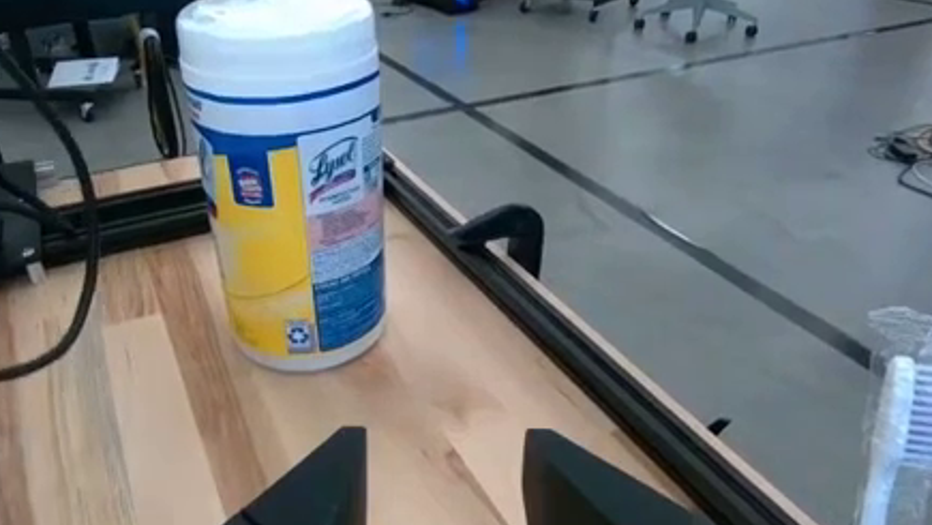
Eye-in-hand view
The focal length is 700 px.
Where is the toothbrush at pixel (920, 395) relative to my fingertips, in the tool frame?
Move 5.2 in right, 0.9 in down and 2.8 in forward.
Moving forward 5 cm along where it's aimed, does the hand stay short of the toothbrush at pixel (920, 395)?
Yes.
